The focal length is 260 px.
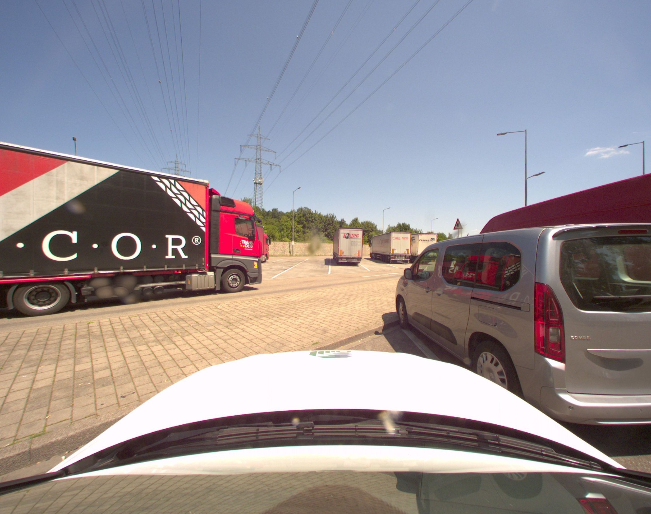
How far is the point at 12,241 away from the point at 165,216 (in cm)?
320

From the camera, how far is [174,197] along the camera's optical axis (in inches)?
327

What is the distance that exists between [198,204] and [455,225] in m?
15.4

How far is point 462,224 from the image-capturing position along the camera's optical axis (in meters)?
16.2

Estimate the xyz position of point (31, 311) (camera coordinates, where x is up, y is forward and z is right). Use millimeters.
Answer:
(-1275, 6157, -7003)

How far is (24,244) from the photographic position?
6025mm

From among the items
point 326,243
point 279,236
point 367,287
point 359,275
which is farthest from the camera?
point 326,243

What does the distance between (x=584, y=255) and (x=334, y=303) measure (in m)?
5.49

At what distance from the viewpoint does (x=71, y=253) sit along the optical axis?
21.8 ft

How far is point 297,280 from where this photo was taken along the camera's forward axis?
46.8ft

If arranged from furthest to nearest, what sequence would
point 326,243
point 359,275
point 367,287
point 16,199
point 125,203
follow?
point 326,243, point 359,275, point 367,287, point 125,203, point 16,199

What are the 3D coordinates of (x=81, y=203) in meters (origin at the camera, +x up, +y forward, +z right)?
(1.38, 6.71, -6.40)

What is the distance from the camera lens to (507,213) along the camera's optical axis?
20.1 feet

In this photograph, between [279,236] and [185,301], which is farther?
[279,236]

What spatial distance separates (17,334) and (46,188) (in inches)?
151

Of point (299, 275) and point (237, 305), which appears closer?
point (237, 305)

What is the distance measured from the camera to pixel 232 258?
9.78m

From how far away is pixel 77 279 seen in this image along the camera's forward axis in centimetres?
724

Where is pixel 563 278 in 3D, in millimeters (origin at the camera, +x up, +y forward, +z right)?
(-185, 2183, 2029)

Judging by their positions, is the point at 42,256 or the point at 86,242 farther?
the point at 86,242

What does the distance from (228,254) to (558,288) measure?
32.3 feet

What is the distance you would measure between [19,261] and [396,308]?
8.75 m

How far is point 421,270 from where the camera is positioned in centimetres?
465
